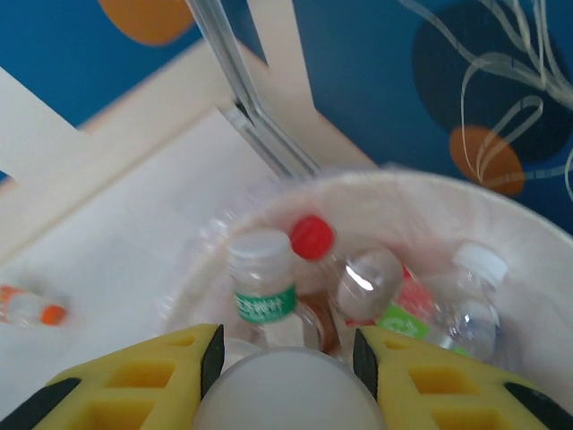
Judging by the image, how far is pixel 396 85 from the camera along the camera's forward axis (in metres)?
0.276

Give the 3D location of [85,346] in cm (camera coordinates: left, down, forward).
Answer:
(30.8, 20.2, 53.8)

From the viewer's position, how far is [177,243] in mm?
576

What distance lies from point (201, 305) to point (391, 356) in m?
0.173

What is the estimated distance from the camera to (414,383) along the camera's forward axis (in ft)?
0.207

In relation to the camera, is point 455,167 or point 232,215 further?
point 455,167

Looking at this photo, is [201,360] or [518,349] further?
[518,349]

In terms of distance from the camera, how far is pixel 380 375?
0.225 feet

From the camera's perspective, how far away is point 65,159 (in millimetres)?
576

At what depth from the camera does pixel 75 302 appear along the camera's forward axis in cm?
57.4

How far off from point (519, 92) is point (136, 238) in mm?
569

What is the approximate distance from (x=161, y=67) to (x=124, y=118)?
10.7cm

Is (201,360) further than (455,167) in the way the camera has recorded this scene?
No

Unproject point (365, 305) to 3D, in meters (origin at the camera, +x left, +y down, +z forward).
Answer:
(-0.060, 0.068, 0.262)

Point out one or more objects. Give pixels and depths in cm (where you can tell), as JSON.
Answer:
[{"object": "bin", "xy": [515, 202]}, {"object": "dropped bottles", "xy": [264, 287], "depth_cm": 20.7}, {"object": "table", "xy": [135, 225], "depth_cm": 61.0}, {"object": "orange-capped bottle", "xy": [31, 309], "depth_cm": 53.1}, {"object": "clear bottle", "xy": [286, 398]}]

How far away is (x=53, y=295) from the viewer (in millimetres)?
589

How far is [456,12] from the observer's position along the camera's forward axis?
0.612ft

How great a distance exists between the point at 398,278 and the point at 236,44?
0.472 meters
